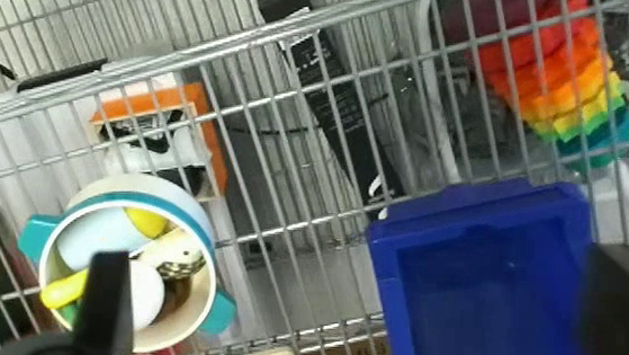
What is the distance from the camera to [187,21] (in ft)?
4.110

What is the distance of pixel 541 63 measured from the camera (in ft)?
3.061

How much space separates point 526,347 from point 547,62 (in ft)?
1.316

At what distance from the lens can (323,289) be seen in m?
1.398

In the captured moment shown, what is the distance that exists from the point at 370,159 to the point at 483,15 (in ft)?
0.759

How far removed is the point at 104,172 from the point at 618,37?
0.628 meters

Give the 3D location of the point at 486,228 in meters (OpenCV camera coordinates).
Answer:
(0.108, 0.032, 0.542)

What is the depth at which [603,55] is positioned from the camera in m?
0.968

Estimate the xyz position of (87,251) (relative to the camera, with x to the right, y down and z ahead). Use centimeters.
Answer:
(-16.2, 5.3, 57.4)

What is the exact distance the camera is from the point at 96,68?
3.332ft

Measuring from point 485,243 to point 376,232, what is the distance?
4.39 inches

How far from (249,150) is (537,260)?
787 mm

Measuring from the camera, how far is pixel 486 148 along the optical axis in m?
1.087

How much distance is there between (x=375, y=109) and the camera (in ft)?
3.599

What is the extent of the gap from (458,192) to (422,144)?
53.1 centimetres

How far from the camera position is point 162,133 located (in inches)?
37.94

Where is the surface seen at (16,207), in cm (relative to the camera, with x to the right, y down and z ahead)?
(-39.7, 4.0, 106.1)

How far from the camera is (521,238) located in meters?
0.613
